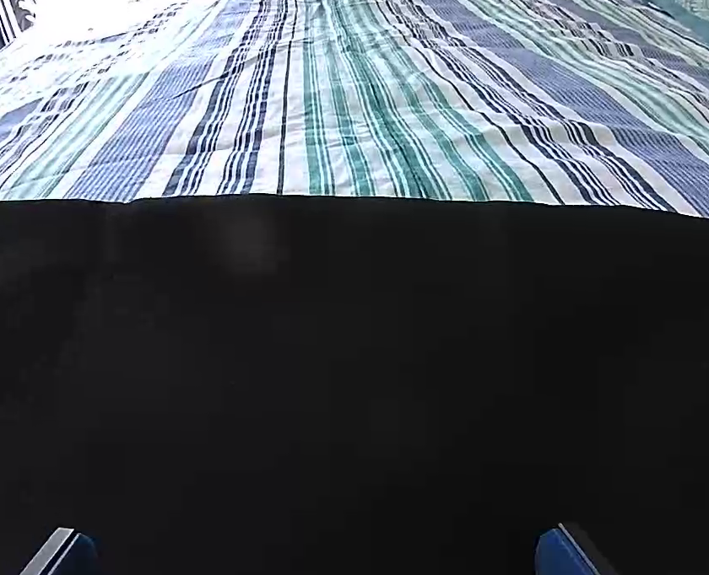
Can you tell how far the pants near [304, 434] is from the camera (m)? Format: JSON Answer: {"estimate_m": 0.122}
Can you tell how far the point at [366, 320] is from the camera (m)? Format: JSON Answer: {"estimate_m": 0.150}
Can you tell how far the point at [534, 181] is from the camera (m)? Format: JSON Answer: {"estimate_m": 0.229}
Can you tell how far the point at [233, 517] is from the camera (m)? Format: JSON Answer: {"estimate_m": 0.105}
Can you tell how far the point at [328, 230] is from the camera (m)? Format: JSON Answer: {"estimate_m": 0.182}
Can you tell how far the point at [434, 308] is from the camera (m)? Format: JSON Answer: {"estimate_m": 0.152}
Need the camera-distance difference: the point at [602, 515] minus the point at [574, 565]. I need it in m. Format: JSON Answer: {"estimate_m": 0.021}
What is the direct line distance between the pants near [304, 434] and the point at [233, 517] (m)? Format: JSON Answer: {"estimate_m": 0.027}
